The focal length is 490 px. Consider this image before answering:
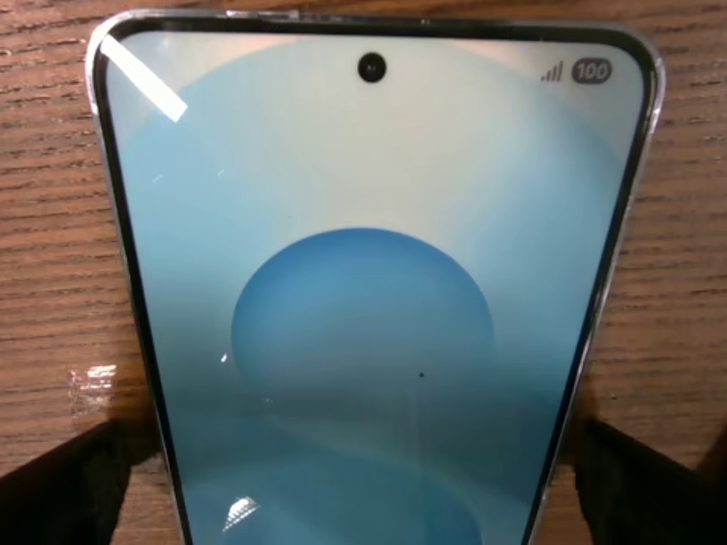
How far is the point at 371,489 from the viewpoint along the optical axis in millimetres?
95

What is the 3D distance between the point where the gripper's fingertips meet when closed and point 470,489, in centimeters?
2.4

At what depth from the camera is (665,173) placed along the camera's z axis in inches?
2.95

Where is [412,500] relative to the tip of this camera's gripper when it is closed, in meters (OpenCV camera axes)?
(0.012, 0.011, 0.001)

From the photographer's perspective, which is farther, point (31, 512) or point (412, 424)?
point (412, 424)

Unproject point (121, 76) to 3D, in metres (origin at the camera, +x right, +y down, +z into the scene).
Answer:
(-0.030, -0.024, 0.061)

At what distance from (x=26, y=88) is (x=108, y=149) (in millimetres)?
17

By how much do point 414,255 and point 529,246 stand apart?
1.7cm

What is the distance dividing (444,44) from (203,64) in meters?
0.030

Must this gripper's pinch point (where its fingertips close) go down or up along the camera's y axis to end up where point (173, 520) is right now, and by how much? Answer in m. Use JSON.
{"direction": "down", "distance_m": 0.021}

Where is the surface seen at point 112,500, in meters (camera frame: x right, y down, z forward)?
(-0.046, 0.041, 0.088)

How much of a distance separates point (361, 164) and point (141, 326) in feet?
0.146

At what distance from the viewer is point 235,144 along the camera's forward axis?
0.213 feet

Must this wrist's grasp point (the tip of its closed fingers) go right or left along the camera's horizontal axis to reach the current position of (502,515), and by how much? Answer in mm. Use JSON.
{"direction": "right", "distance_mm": 30}

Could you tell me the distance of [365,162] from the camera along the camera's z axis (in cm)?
6.6

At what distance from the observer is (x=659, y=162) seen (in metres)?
0.074

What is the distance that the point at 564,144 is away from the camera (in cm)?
6.7

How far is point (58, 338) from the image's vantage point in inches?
3.41

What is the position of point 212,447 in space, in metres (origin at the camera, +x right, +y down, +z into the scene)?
(-0.028, 0.032, 0.090)

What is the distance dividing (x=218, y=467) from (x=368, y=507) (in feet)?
0.100

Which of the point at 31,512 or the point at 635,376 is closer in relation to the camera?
the point at 31,512

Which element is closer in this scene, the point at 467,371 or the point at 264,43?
the point at 264,43

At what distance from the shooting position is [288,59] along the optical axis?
6.1 centimetres

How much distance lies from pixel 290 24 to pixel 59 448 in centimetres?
7.3

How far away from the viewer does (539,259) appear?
74mm
